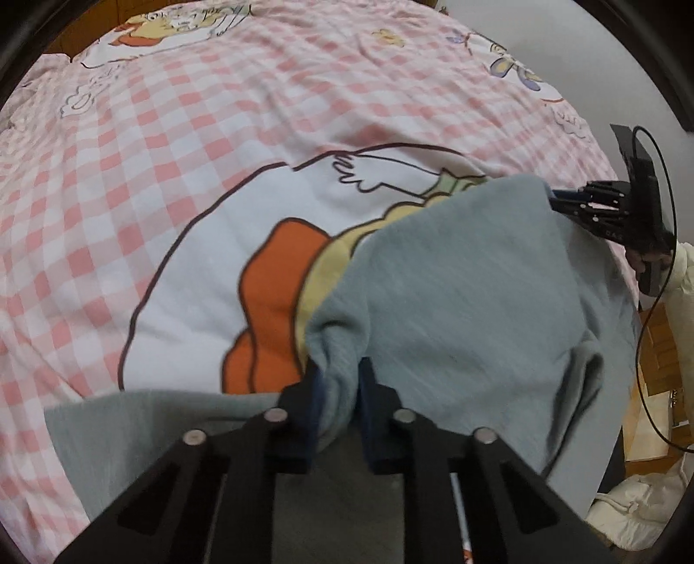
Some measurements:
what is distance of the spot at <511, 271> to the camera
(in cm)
About 15.9 cm
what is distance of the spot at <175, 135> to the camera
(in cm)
About 14.2 cm
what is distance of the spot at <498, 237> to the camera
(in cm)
About 16.6 cm
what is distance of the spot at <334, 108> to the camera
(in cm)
About 17.6 cm
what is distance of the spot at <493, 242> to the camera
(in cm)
About 16.4 cm
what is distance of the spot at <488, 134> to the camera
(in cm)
About 21.4 cm
